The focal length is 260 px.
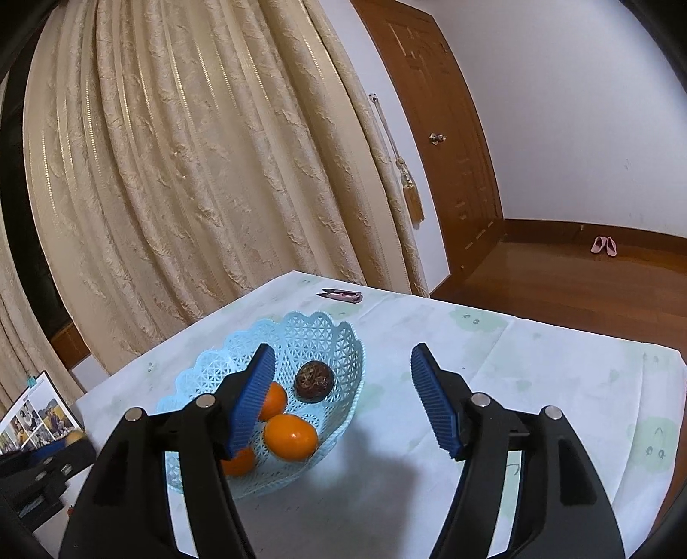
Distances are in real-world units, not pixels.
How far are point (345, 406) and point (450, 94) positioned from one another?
2032mm

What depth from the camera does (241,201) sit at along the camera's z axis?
2.495 feet

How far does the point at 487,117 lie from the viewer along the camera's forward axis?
5.269 feet

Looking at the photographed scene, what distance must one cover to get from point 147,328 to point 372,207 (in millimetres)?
804

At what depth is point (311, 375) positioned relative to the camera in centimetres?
22.2

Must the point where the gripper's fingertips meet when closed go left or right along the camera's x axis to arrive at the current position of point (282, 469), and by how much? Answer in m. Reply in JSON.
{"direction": "left", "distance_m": 0.046}

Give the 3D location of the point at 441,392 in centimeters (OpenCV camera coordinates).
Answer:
(3.4, 3.7, 7.9)

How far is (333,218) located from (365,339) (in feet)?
2.07

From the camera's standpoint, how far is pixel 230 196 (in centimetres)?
73.7

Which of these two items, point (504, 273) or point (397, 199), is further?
point (504, 273)

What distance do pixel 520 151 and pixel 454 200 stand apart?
0.90 metres

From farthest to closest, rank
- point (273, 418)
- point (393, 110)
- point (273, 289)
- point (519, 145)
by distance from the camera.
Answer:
1. point (519, 145)
2. point (393, 110)
3. point (273, 289)
4. point (273, 418)

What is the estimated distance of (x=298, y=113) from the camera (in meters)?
0.73

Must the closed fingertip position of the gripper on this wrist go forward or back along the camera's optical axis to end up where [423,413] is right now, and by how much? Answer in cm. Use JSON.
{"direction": "forward", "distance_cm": 4.8}

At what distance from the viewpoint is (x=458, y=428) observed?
64 millimetres

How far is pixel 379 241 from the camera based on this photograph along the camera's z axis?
93.6 cm

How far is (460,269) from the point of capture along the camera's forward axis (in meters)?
1.60

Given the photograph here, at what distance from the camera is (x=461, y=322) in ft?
0.83

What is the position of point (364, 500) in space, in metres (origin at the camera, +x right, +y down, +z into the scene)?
(0.015, 0.141, 0.127)

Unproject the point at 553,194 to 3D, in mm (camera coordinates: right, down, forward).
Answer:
(1678, -689, 1493)

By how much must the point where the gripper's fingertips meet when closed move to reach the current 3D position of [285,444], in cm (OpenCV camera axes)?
(-4.0, 7.7, 2.8)

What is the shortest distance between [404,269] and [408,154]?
638mm

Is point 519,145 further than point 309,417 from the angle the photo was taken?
Yes

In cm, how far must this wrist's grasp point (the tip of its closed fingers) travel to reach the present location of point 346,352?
10.2

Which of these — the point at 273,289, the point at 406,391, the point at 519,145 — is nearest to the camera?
the point at 406,391

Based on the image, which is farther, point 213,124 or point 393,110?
point 393,110

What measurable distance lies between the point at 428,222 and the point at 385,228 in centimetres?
52.3
